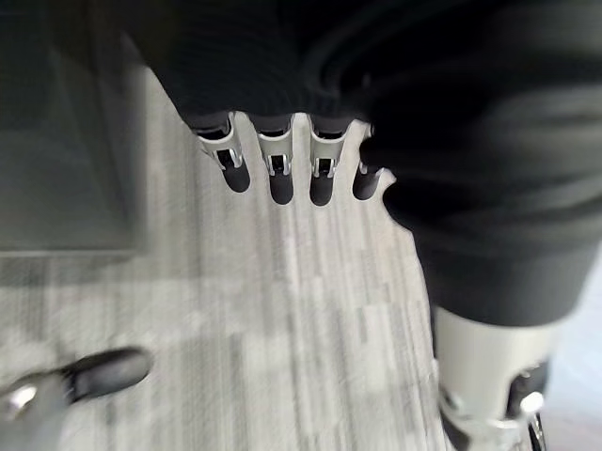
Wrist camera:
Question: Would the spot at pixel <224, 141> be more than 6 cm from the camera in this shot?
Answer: Yes

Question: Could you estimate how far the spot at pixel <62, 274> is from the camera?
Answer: 46.9 cm

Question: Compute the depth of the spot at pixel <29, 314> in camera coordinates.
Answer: 44.1 cm

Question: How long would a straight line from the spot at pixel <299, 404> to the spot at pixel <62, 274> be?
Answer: 48.7 cm

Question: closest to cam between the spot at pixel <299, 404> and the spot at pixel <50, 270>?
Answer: The spot at pixel <50, 270>

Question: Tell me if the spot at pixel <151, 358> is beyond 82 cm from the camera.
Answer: No

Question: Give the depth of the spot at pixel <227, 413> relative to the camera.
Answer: 54.0 cm

